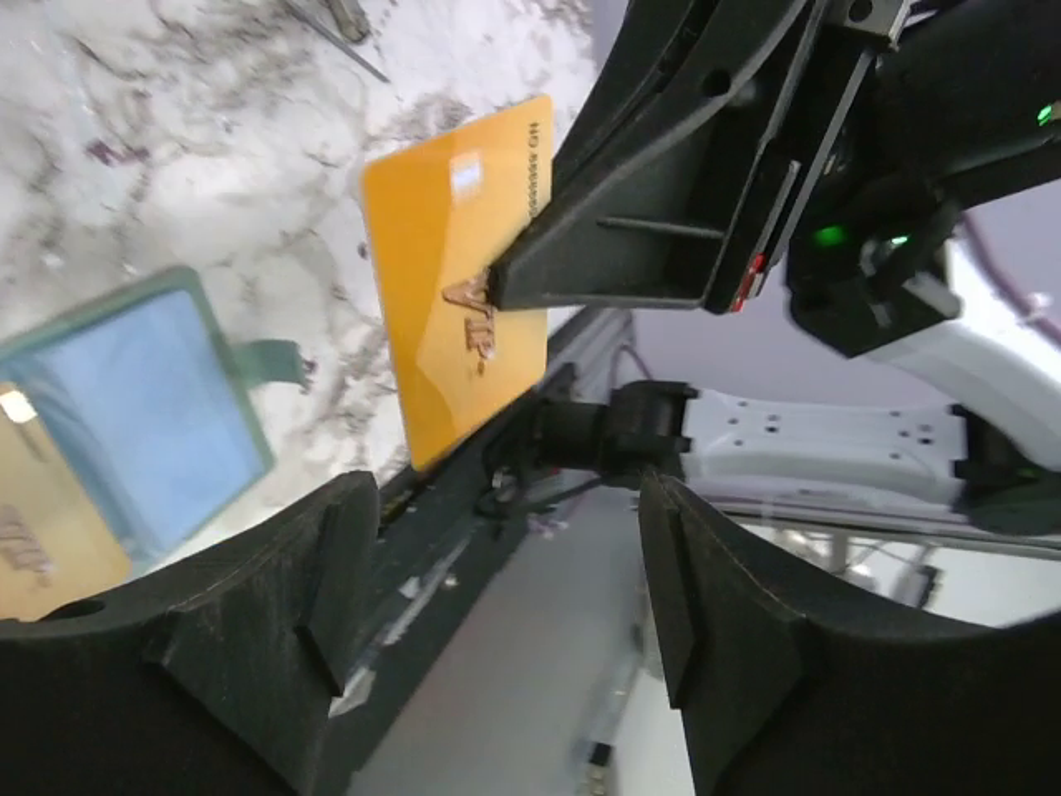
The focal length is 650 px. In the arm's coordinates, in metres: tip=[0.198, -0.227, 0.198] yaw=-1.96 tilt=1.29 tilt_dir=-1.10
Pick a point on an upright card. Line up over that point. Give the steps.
Upright card: pixel (435, 332)
Spot straight below the gripper: (41, 449)
Gap right in the picture ≈ 0.000 m
Gap up in the picture ≈ 0.035 m
Picture right, in the arm's axes = (cos(yaw), sin(yaw)) = (cos(-1.96), sin(-1.96)) = (-0.379, -0.925)
Picture up, in the arm's axes = (-sin(yaw), cos(yaw)) = (0.925, -0.379)
Move = gap right × picture right + gap up × picture up = 0.000 × (-0.379, -0.925) + 0.035 × (0.925, -0.379) = (0.032, -0.013) m
New position = tip + move = (0.198, -0.227) + (0.032, -0.013) = (0.230, -0.240) m
Length of the move = √(0.032² + (-0.013)²) = 0.035 m
Already lined up (within 0.02 m)? 0.035 ≥ 0.02, so no
